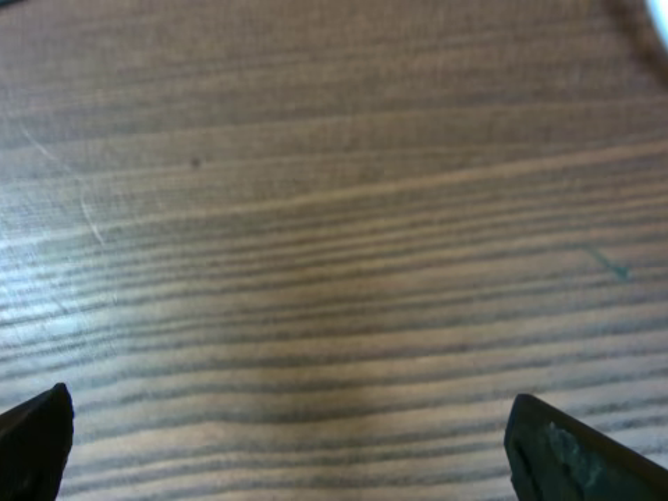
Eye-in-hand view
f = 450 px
[request] Work out how far the spot at column 160, row 361 is from the camera's viewpoint.
Options: 14.6cm | 5.7cm | 9.1cm
[reply] 14.6cm
[request] If I drew a straight line from the spot at column 429, row 284 to the spot at column 160, row 361, how long would it be?
Options: 13.2cm | 18.9cm | 9.2cm
[reply] 9.2cm
[request] Depth reading at the spot at column 615, row 41?
Options: 3.4cm | 16.1cm | 5.7cm | 9.6cm
[reply] 16.1cm
[request] How far off is the spot at column 429, row 284 from whoever took this picture?
Options: 14.9cm | 25.1cm
[reply] 14.9cm
[request] depth of the spot at column 365, row 350
Options: 10.1cm | 21.2cm | 7.0cm | 14.7cm
[reply] 14.7cm
[request] What depth does the camera see the spot at column 593, row 93 at?
Options: 3.5cm | 7.5cm | 15.8cm | 1.7cm
[reply] 15.8cm
